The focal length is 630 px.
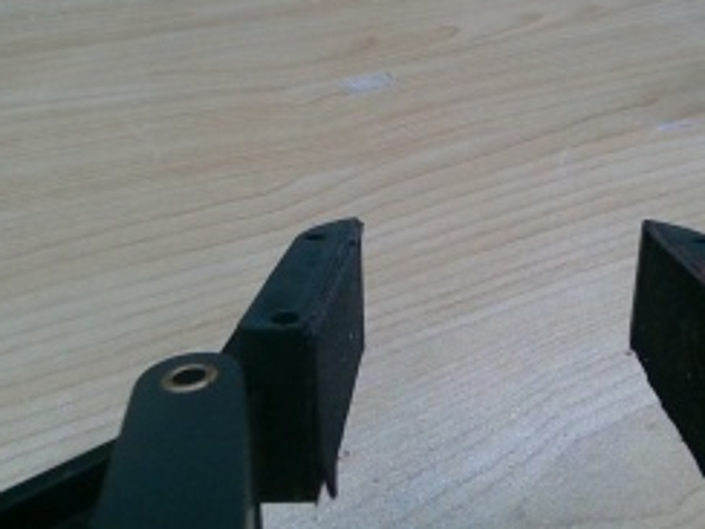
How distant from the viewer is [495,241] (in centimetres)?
19.0

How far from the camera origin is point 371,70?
0.270 meters

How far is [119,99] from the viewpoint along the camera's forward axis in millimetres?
257

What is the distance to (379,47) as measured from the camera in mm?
287

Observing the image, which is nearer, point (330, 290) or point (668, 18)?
point (330, 290)

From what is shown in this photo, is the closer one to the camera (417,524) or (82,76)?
(417,524)

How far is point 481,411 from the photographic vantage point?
148 mm

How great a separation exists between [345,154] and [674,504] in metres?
0.151

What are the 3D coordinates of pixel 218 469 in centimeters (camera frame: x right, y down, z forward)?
(-1.1, 1.8, 5.7)

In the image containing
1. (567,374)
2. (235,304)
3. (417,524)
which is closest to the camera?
(417,524)

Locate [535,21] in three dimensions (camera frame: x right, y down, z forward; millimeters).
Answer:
(94, -125, 307)

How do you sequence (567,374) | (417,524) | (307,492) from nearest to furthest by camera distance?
(307,492) → (417,524) → (567,374)

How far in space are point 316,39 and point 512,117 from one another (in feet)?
0.352

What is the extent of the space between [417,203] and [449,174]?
0.065ft

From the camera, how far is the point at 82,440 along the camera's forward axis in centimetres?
15.0

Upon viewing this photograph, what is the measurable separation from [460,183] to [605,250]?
0.054m

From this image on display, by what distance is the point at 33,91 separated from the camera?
0.868ft

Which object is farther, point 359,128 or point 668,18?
point 668,18

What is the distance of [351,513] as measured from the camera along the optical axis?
13.4cm

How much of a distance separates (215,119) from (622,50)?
191 millimetres

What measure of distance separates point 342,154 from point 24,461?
131mm

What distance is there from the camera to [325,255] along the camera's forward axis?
8.8 centimetres

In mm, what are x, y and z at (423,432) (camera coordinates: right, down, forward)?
(17, 38, 145)
